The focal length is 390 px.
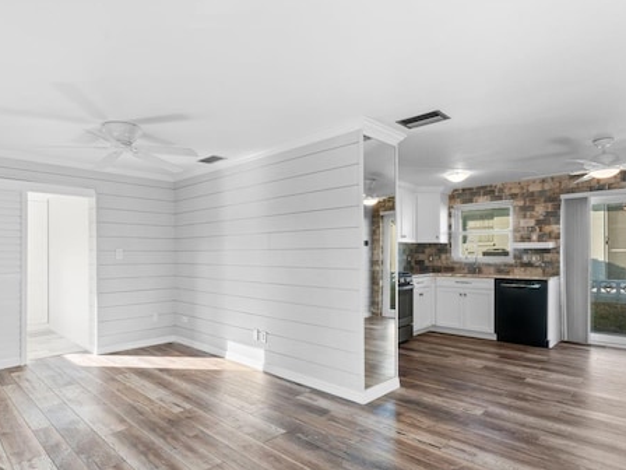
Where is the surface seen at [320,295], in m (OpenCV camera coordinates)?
(0.06, 0.60, 3.83)

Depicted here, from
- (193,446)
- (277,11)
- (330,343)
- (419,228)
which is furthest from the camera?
(419,228)

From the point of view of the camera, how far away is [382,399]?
3585 mm

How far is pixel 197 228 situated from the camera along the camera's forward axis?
5.42 m

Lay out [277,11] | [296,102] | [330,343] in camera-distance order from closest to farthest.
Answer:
[277,11] → [296,102] → [330,343]

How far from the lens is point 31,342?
5524mm

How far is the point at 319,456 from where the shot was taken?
254 cm

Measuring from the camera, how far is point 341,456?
8.37 ft

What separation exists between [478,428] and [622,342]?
4.14 metres

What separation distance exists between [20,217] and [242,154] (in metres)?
2.81

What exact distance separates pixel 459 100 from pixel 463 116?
41cm

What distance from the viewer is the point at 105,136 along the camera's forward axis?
11.7 ft

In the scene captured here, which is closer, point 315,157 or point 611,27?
point 611,27

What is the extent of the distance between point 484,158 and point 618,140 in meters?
1.27

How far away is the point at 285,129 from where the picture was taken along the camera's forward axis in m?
3.79

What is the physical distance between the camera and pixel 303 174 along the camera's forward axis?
4.05 meters

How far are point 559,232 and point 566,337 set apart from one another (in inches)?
62.9

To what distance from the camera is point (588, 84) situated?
298 centimetres

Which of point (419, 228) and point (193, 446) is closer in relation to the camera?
point (193, 446)

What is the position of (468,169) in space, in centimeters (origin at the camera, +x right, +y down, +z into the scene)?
(213, -88, 568)

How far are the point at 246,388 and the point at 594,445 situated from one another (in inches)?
110

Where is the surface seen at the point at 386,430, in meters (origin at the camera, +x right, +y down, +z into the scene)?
(0.55, 1.49, 2.96)

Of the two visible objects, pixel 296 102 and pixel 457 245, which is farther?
pixel 457 245
